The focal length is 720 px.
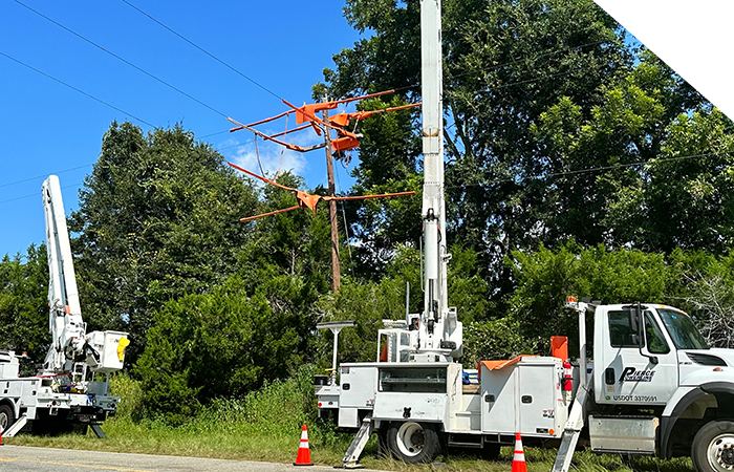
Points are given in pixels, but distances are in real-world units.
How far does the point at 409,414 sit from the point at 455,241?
64.3 feet

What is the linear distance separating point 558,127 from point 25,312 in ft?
92.8

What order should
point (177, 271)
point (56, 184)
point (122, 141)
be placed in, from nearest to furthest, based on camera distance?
point (56, 184) < point (177, 271) < point (122, 141)

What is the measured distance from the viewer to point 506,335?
863 inches

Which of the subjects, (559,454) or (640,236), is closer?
(559,454)

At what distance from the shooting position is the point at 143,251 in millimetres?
42000

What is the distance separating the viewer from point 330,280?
3025cm

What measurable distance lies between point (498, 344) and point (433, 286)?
8256 mm

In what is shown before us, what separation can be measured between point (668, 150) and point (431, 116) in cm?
1299

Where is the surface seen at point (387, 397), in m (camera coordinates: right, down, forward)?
(0.38, 3.02, 13.40)

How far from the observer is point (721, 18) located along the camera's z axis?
2786 cm

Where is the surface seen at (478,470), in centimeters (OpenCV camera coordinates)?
(188, 394, 1203)

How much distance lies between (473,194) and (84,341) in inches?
757

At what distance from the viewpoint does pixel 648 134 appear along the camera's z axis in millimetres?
28969

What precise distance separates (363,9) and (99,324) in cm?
2257

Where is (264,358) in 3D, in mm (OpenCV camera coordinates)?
(-3562, 4256, 24922)

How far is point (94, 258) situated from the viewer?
1727 inches

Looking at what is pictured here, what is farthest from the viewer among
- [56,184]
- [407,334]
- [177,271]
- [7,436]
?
[177,271]

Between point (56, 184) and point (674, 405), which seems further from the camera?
point (56, 184)

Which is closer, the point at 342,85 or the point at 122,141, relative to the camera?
the point at 342,85

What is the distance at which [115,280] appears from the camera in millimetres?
41656

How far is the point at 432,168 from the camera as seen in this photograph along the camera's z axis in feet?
50.4

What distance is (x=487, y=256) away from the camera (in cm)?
3378
